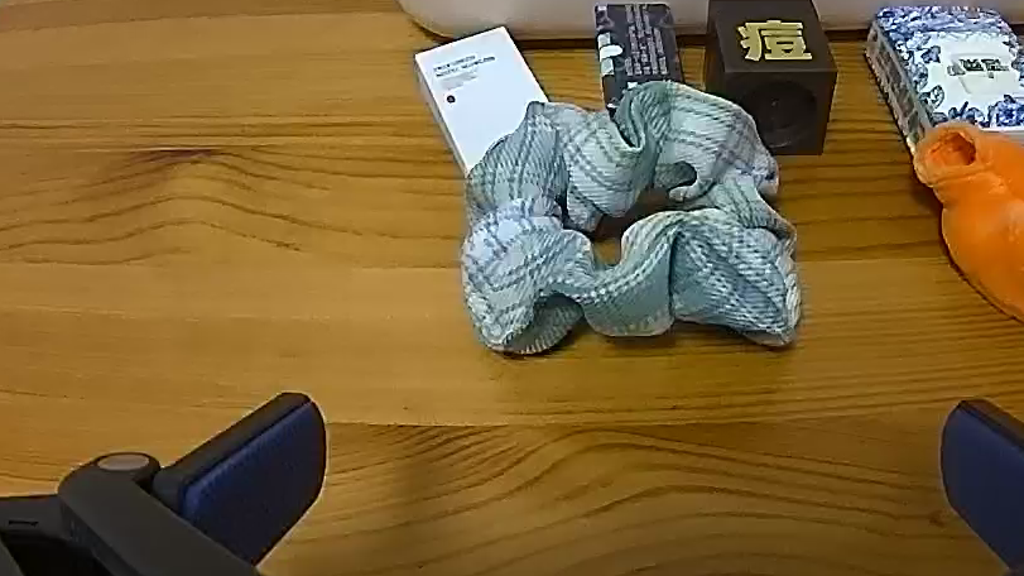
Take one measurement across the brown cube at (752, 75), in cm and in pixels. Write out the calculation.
Actual size ≈ 3.6 cm
Edges: (706, 75), (836, 75)
Size in pixels = 836 − 706 = 130 px
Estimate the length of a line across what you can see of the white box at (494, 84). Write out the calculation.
Actual size ≈ 3.1 cm
Edges: (434, 118), (528, 67)
Size in pixels = √((528 − 434)² + (118 − 67)²) = 107 px
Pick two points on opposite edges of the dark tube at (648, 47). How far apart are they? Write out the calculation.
Actual size ≈ 2.4 cm
Edges: (598, 56), (676, 43)
Size in pixels = √((676 − 598)² + (56 − 43)²) = 79 px
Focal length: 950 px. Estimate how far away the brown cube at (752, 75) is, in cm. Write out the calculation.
Distance from the camera = focal length × actual size ÷ size in pixels = 950 × 3.6 ÷ 130 = 26.3 cm
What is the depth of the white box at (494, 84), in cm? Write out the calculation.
Distance from the camera = focal length × actual size ÷ size in pixels = 950 × 3.1 ÷ 107 = 27.5 cm
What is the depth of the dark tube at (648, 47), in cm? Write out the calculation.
Distance from the camera = focal length × actual size ÷ size in pixels = 950 × 2.4 ÷ 79 = 28.9 cm
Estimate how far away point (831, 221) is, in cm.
26.1
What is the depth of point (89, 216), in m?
0.25
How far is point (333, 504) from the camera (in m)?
0.19
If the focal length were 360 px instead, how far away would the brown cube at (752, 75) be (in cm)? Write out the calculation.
Distance from the camera = focal length × actual size ÷ size in pixels = 360 × 3.6 ÷ 130 = 10.0 cm
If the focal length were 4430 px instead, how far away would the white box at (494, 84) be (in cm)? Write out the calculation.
Distance from the camera = focal length × actual size ÷ size in pixels = 4430 × 3.1 ÷ 107 = 128.3 cm
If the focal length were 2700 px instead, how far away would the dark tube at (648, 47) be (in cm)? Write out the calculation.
Distance from the camera = focal length × actual size ÷ size in pixels = 2700 × 2.4 ÷ 79 = 82.0 cm
